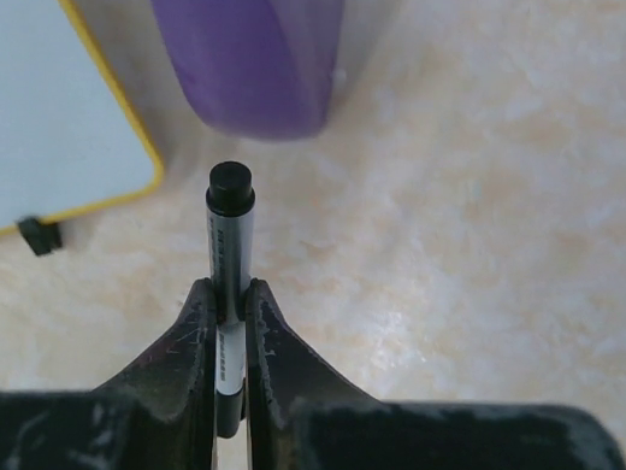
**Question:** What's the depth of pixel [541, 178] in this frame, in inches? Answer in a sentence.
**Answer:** The photo places pixel [541, 178] at a depth of 13.9 in.

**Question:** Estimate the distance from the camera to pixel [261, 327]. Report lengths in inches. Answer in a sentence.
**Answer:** The distance between the camera and pixel [261, 327] comes out to 4.1 in.

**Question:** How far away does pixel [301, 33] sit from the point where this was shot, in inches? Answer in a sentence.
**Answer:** From the viewpoint of this photo, pixel [301, 33] is 9.4 in away.

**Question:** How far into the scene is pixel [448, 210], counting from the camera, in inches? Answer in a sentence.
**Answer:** From the lens, pixel [448, 210] is about 14.1 in away.

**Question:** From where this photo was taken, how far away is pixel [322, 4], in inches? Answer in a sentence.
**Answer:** In this image, the depth of pixel [322, 4] is roughly 10.8 in.

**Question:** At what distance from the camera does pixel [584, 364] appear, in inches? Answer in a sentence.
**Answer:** In this image, the depth of pixel [584, 364] is roughly 14.1 in.

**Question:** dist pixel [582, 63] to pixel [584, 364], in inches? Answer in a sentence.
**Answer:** distance from pixel [582, 63] to pixel [584, 364] is roughly 7.6 in

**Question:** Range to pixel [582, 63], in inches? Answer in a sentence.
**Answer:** The camera depth at pixel [582, 63] is 13.7 in.

